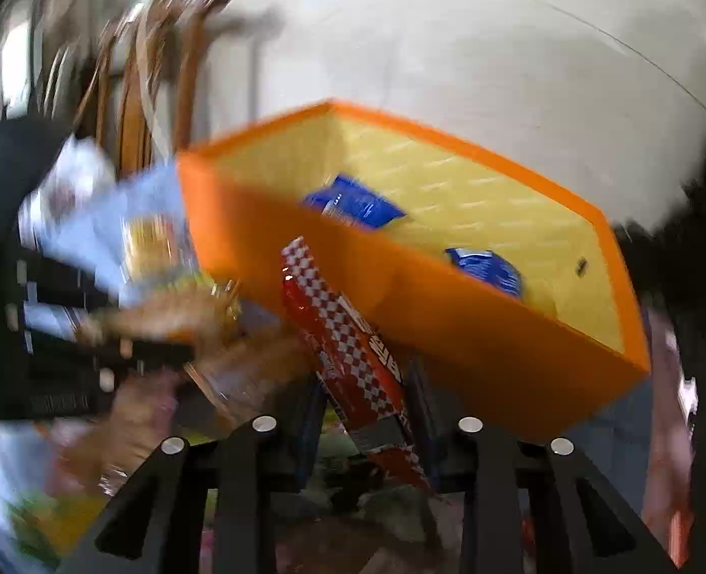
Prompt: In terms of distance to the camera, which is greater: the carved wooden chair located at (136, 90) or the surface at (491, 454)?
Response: carved wooden chair located at (136, 90)

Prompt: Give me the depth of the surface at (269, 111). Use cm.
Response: 58.3

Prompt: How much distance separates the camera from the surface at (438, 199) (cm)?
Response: 37.5

